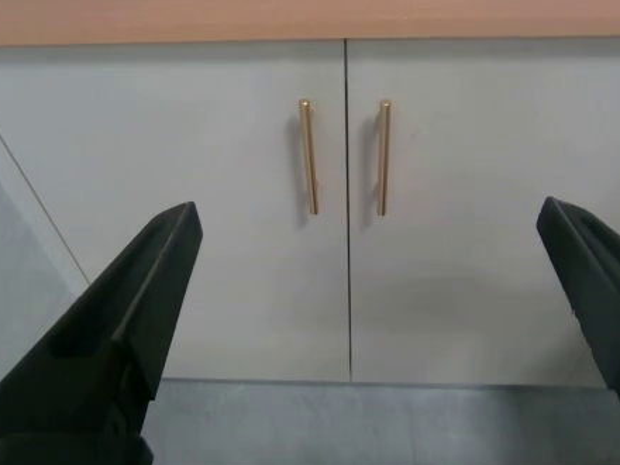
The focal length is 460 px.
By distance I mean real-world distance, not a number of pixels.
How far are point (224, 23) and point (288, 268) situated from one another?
0.35m

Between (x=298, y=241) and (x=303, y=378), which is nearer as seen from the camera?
(x=298, y=241)

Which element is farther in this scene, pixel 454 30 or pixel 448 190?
pixel 448 190

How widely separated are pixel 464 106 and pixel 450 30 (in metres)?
0.09

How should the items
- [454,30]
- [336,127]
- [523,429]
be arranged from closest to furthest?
[454,30] → [336,127] → [523,429]

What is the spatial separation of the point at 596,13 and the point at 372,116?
0.23m

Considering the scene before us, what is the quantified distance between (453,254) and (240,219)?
29.4 cm

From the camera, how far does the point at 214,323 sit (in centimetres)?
78.6

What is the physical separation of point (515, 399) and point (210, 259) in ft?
2.36

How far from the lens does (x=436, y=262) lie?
2.088 ft

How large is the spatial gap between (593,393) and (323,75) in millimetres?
922

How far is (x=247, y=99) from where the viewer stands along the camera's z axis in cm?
47.9

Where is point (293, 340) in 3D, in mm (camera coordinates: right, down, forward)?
(-28, 191, 807)

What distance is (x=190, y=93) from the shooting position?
481 millimetres

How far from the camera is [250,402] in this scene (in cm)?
99.7

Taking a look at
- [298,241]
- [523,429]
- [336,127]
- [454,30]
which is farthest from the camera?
[523,429]

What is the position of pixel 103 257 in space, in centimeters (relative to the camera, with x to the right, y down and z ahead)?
(-30.2, 3.6, 68.2)

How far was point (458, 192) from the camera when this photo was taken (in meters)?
0.54

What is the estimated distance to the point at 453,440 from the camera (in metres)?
0.90

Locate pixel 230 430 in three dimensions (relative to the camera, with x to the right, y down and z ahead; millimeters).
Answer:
(-166, 416, 957)

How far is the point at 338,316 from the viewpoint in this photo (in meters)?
0.75

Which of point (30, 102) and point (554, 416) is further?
point (554, 416)

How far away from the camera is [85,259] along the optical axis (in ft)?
2.27
